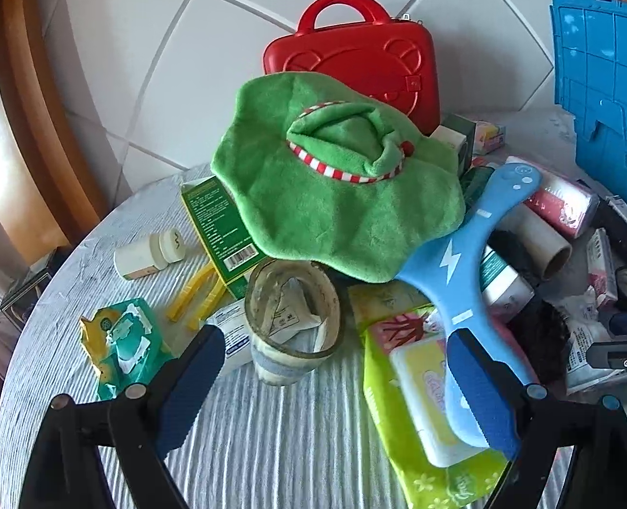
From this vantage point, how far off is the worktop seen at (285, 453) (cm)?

18cm

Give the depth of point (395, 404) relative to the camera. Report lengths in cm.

16cm

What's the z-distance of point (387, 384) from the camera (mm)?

174mm

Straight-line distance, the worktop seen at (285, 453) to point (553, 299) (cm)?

27cm

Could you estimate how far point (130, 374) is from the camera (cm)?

23cm

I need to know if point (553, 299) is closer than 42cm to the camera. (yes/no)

Yes

